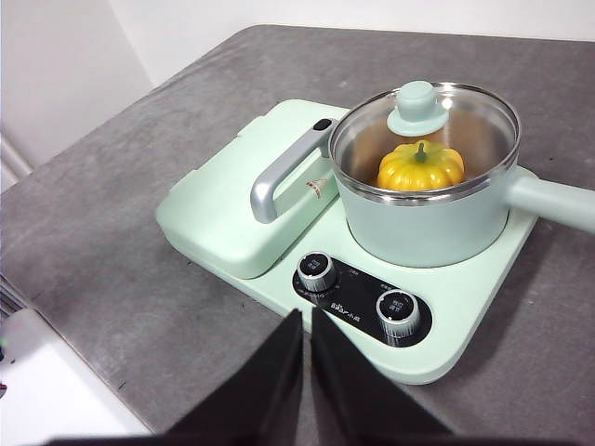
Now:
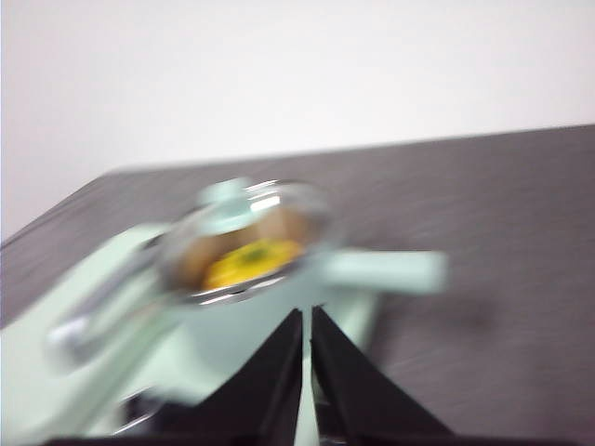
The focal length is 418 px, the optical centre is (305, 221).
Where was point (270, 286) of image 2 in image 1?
[445, 197]
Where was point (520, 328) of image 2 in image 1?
out of view
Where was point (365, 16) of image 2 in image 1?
out of view
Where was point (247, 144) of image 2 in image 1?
[402, 14]
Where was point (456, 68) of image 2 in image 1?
out of view
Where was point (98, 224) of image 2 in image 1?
[245, 82]
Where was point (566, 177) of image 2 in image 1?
out of view
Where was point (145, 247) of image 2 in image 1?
[315, 128]
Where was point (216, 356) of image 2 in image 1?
[373, 242]
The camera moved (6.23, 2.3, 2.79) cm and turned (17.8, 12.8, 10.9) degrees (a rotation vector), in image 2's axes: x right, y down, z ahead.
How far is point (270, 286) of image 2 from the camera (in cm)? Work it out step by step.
Same point in image 1: (445, 197)
Lens distortion: small
Without the rotation = (445, 197) rotated by (-17.8, -12.8, -10.9) degrees = (354, 310)
Shift in x = 354 - 270 = 84 px
Pixels from centre = 354 - 305 = 49 px
Depth = (focal length · move right - pixels from centre · move ahead) / shift = (418 · 6.23 - 49 · 2.79) / 84 = (2604.14 - 136.71) / 84 = 2467.43 / 84 = 29.4 cm
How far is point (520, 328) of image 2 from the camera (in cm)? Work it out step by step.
Same point in image 1: out of view, so can't triangulate
Depth by eye ≈ 37.3 cm
